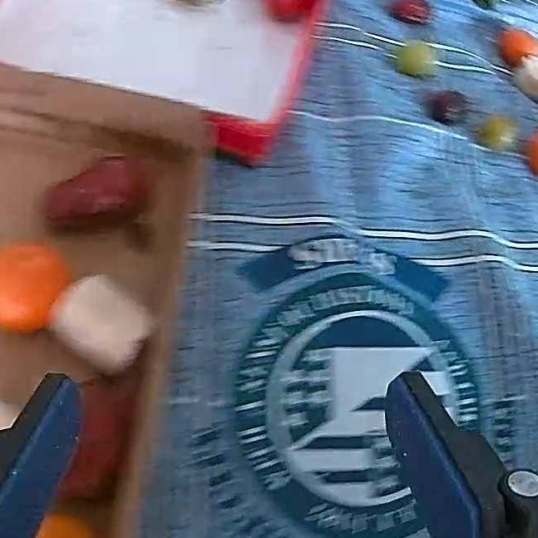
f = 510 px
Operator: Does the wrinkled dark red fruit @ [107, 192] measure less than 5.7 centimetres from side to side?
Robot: yep
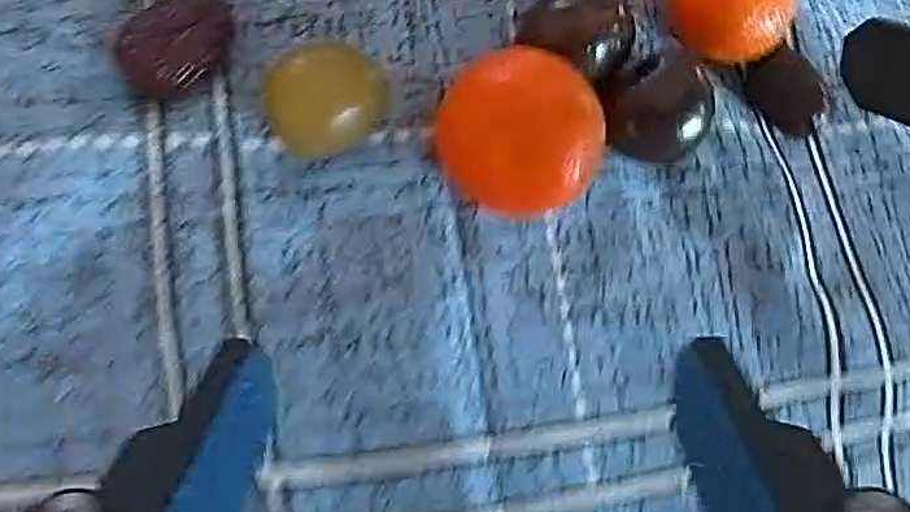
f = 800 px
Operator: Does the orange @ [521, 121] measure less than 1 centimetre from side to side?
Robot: nope
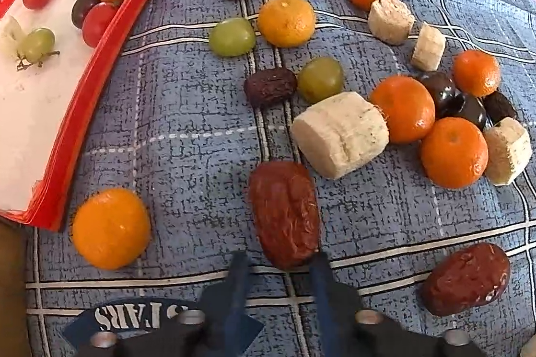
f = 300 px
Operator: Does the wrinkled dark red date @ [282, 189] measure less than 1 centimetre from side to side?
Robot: nope
